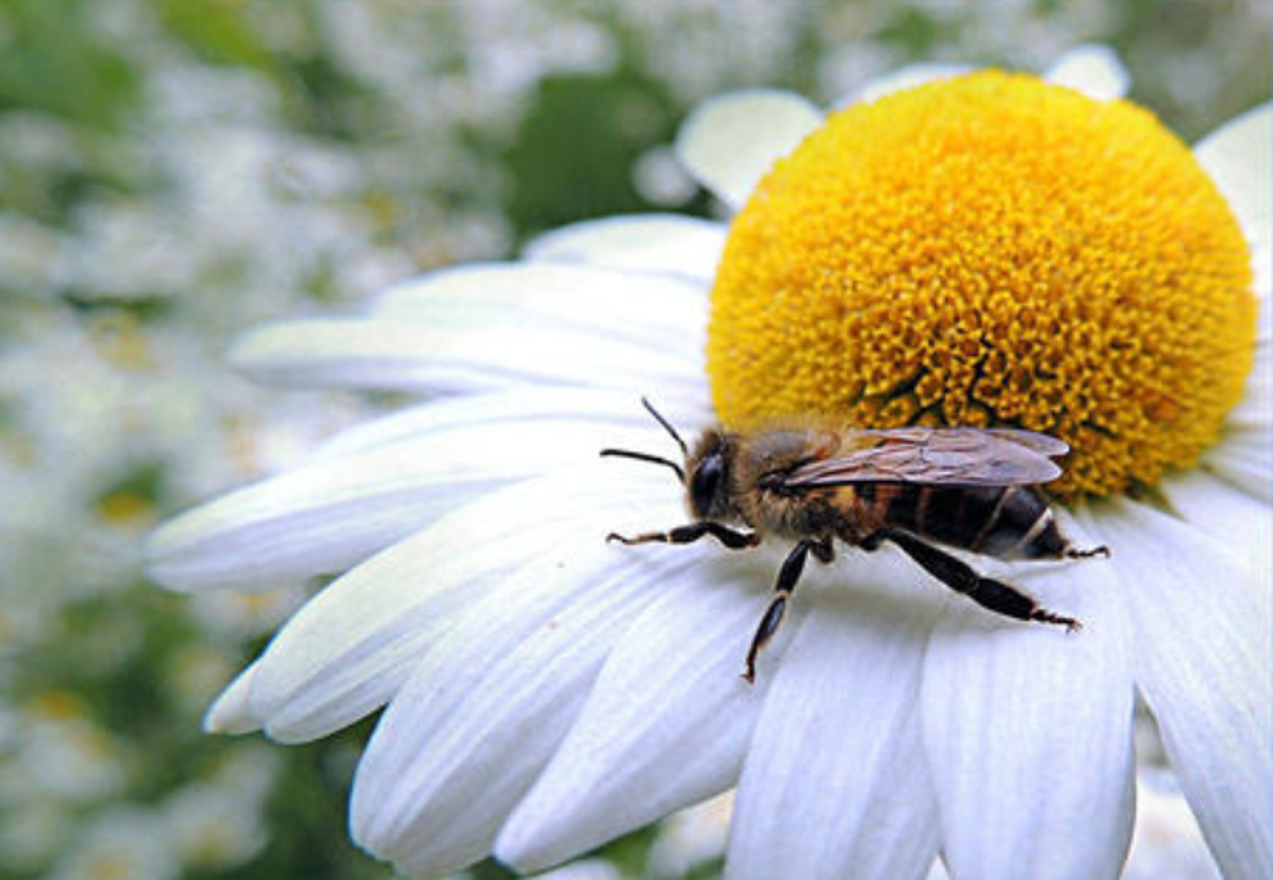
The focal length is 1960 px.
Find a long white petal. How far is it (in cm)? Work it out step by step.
Position in the image: (363, 502)
Opposite edges: (151, 564), (654, 429)
Apparent span = sqrt((654 - 151)^2 + (564 - 429)^2) = 521 px
Physical span ≈ 1.8 cm
Depth = focal length * physical span / apparent span = 1960 * 1.8 / 521 = 6.8 cm
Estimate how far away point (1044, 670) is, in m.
0.055
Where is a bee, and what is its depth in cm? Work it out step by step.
Position in the image: (873, 504)
Opposite edges: (602, 452), (1109, 552)
Apparent span = sqrt((1109 - 602)^2 + (552 - 452)^2) = 517 px
Physical span ≈ 1.5 cm
Depth = focal length * physical span / apparent span = 1960 * 1.5 / 517 = 5.7 cm
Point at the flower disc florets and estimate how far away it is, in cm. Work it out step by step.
Position in the image: (989, 276)
Opposite edges: (724, 256), (1254, 302)
Apparent span = sqrt((1254 - 724)^2 + (302 - 256)^2) = 532 px
Physical span ≈ 1.7 cm
Depth = focal length * physical span / apparent span = 1960 * 1.7 / 532 = 6.3 cm
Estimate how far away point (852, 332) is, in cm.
6.3
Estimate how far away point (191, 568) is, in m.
0.066
